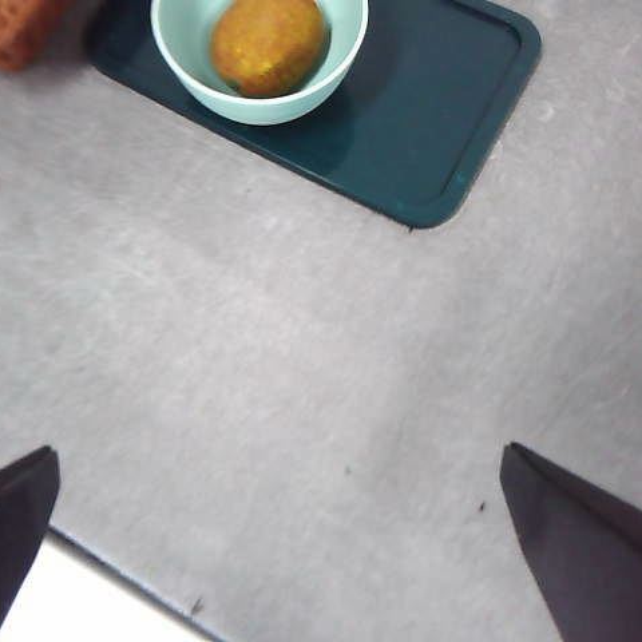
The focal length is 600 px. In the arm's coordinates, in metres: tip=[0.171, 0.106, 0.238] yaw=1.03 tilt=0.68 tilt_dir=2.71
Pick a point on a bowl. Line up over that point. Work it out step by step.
Bowl: at (177, 60)
Spot straight below the gripper: (309, 491)
Offset right in the picture ≈ -0.073 m
Offset up in the picture ≈ 0.232 m
Picture right, in the arm's axes = (cos(yaw), sin(yaw)) = (cos(1.03), sin(1.03)) = (0.515, 0.857)
Picture up, in the arm's axes = (-sin(yaw), cos(yaw)) = (-0.857, 0.515)
Move = offset right × picture right + offset up × picture up = -0.073 × (0.515, 0.857) + 0.232 × (-0.857, 0.515) = (-0.236, 0.057) m
New position = tip + move = (0.171, 0.106) + (-0.236, 0.057) = (-0.065, 0.163) m
Distance to move = √((-0.236)² + 0.057²) = 0.243 m
Lined up before the move (within 0.02 m)? 0.243 ≥ 0.02, so no
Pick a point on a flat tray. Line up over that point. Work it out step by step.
Flat tray: at (443, 121)
Spot straight below the gripper: (309, 491)
Offset right in the picture ≈ 0.085 m
Offset up in the picture ≈ 0.226 m
Picture right, in the arm's axes = (cos(yaw), sin(yaw)) = (cos(1.03), sin(1.03)) = (0.515, 0.857)
Picture up, in the arm's axes = (-sin(yaw), cos(yaw)) = (-0.857, 0.515)
Move = offset right × picture right + offset up × picture up = 0.085 × (0.515, 0.857) + 0.226 × (-0.857, 0.515) = (-0.150, 0.189) m
New position = tip + move = (0.171, 0.106) + (-0.150, 0.189) = (0.021, 0.295) m
Distance to move = √((-0.150)² + 0.189²) = 0.241 m
Lined up before the move (within 0.02 m)? 0.241 ≥ 0.02, so no
